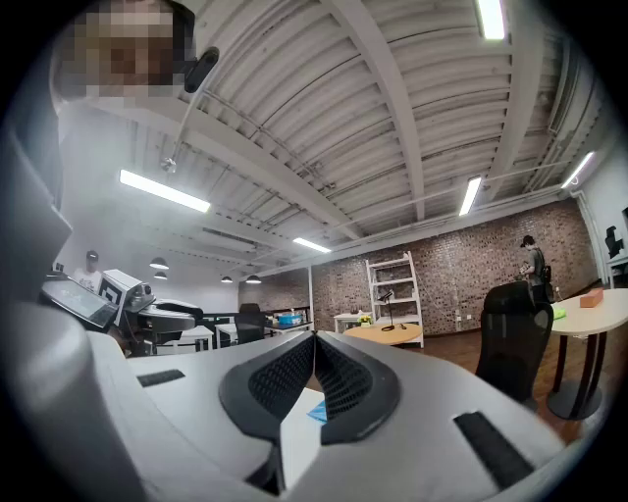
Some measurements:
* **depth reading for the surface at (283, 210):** 9 feet
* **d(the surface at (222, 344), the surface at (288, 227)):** 10 feet
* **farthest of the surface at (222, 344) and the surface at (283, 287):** The surface at (283, 287)
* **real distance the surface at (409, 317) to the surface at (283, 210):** 12 feet
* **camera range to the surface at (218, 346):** 8 feet
